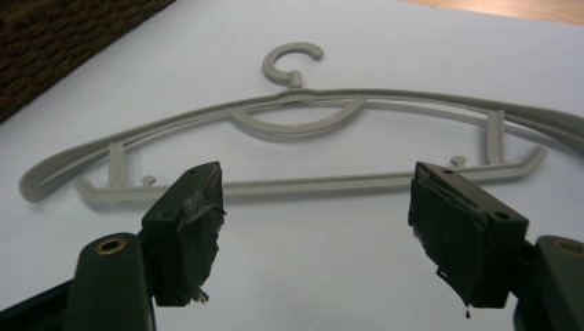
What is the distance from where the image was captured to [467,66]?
0.28m

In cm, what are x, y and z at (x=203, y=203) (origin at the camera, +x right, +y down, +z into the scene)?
(-2.4, 1.1, 8.3)

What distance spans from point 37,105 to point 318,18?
0.32m

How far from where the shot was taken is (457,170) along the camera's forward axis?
0.701 ft

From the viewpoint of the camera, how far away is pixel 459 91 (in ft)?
0.87

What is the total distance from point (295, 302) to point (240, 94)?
0.20 meters

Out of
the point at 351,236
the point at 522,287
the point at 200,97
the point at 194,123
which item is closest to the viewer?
the point at 522,287

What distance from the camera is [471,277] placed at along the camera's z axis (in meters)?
0.07

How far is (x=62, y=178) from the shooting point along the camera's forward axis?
0.24m

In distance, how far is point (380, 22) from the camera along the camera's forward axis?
34.1 cm

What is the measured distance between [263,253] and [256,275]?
0.01m

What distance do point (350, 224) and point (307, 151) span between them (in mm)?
70

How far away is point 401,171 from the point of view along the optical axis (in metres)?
0.22

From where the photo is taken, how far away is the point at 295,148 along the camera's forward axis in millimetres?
246

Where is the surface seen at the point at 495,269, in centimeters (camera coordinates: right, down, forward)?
(4.7, 2.4, 6.8)

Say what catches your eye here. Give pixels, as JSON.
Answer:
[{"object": "hanger", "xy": [289, 130]}]

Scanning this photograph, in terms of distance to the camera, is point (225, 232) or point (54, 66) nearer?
point (225, 232)

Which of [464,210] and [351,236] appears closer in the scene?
[464,210]
